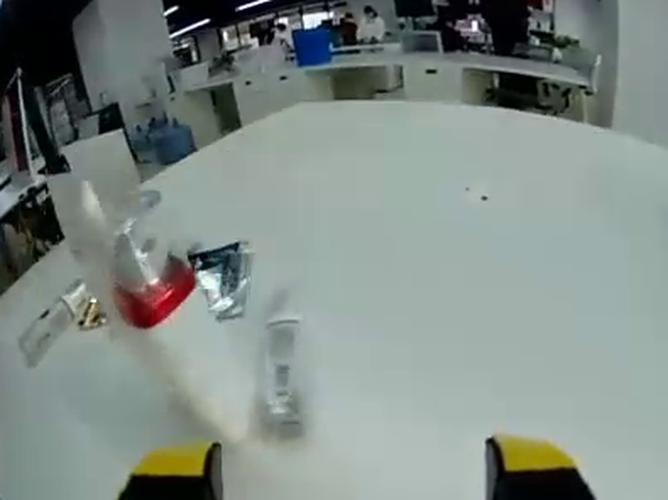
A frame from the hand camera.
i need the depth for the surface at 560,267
The depth is 0.295 metres.
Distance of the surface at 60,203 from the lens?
That's 0.150 metres.
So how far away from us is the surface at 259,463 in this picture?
Roughly 0.191 metres from the viewpoint.
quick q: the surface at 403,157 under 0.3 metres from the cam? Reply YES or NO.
NO
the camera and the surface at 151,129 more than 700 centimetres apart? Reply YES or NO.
NO
